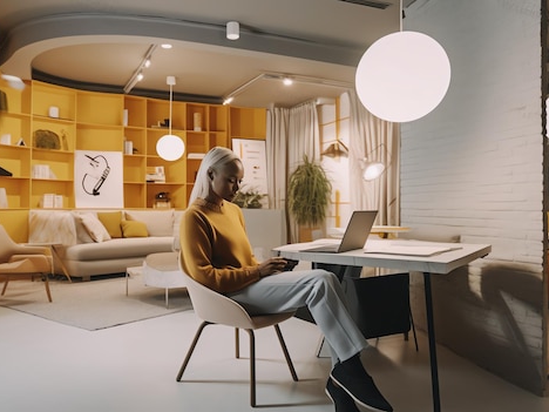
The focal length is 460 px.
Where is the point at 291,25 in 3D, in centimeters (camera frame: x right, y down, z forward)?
(19, -208, 534)

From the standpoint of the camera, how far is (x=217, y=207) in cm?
237

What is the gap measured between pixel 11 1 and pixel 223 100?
424 cm

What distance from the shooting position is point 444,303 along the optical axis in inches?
128

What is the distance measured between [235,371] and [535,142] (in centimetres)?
209

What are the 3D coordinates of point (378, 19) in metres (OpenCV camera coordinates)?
(1.15, -2.07, 5.19)

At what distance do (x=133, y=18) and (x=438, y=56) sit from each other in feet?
12.4

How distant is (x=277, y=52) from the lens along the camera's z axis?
560cm

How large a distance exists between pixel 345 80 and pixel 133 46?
3.07 m

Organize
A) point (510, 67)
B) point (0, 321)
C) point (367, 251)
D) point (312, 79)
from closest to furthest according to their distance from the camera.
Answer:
point (367, 251), point (510, 67), point (0, 321), point (312, 79)

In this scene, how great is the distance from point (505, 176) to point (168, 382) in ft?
7.32

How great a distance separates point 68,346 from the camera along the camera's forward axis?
3.16 metres

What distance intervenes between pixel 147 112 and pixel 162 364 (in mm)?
6178

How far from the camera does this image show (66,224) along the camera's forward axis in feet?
20.0

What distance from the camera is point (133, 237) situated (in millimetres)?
6856

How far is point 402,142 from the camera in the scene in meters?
3.72

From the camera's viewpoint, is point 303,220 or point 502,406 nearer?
point 502,406

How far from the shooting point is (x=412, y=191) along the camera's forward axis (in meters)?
3.61

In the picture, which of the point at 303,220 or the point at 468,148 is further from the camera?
the point at 303,220

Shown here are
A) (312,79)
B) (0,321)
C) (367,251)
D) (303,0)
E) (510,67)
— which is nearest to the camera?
(367,251)

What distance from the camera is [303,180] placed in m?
7.86

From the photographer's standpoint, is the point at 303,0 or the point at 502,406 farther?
the point at 303,0

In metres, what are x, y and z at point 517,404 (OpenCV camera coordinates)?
(1.18, 0.96, 2.28)
